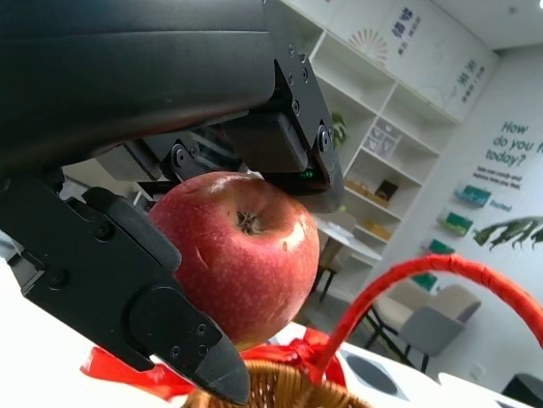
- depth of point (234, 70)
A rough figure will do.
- 9 centimetres from the camera.
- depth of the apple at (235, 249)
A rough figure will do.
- 12 centimetres from the camera.
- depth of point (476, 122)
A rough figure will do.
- 375 centimetres from the camera.
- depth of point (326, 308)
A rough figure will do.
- 335 centimetres from the camera.
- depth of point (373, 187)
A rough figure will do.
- 437 centimetres from the camera.
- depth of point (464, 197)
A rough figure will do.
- 352 centimetres from the camera.
